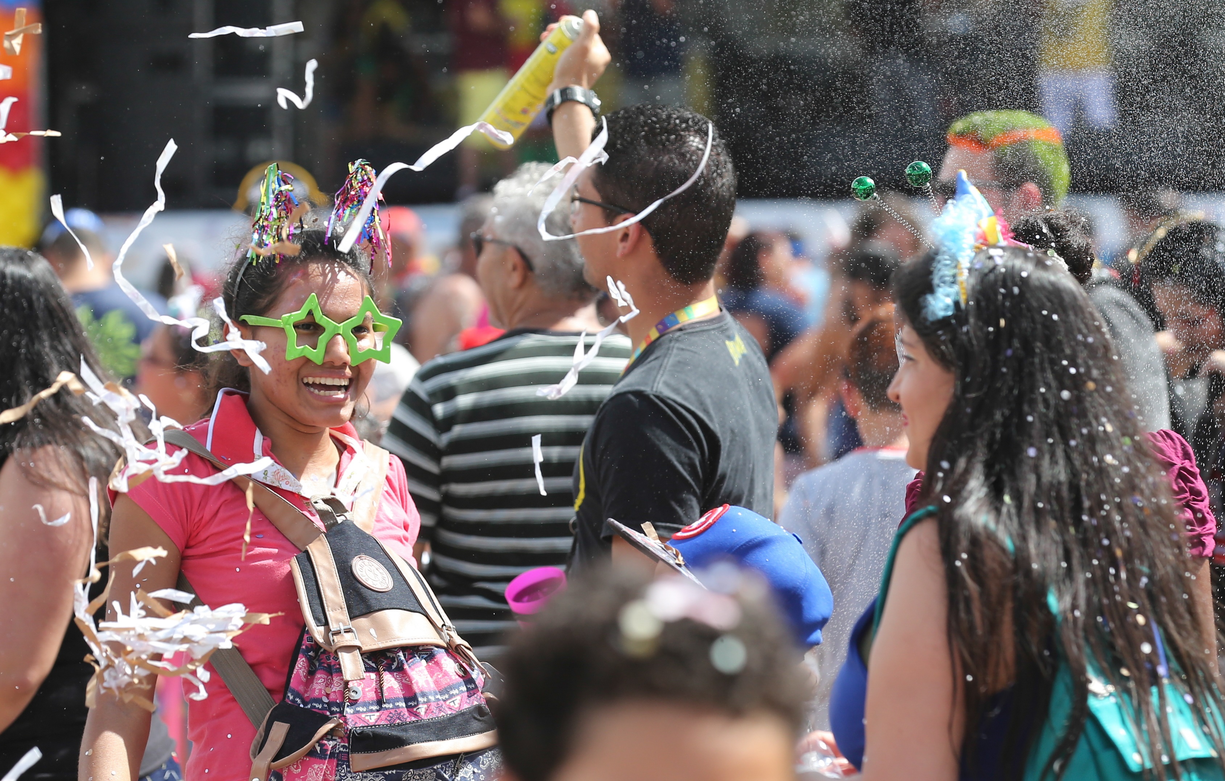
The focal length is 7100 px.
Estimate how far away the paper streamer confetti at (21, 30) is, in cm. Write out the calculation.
Opposite edges: (8, 54), (40, 22)
Real size: about 4.4 cm
Size in the image = sqrt((40 - 8)^2 + (54 - 22)^2) = 45 px
Distance from the camera = focal length * real size / size in the image = 7100 * 4.4 / 45 = 694.2 cm
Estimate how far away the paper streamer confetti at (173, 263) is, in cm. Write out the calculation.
Opposite edges: (167, 243), (180, 279)
Real size: about 3.7 cm
Size in the image = sqrt((180 - 167)^2 + (279 - 243)^2) = 38 px
Distance from the camera = focal length * real size / size in the image = 7100 * 3.7 / 38 = 691.3 cm
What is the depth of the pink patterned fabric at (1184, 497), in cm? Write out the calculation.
Opposite edges: (1164, 429), (1212, 557)
Real size: about 13.5 cm
Size in the image = sqrt((1212 - 1164)^2 + (557 - 429)^2) = 137 px
Distance from the camera = focal length * real size / size in the image = 7100 * 13.5 / 137 = 699.6 cm
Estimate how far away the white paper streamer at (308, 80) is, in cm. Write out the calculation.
Opposite edges: (276, 100), (317, 64)
Real size: about 5.4 cm
Size in the image = sqrt((317 - 276)^2 + (100 - 64)^2) = 55 px
Distance from the camera = focal length * real size / size in the image = 7100 * 5.4 / 55 = 697.1 cm
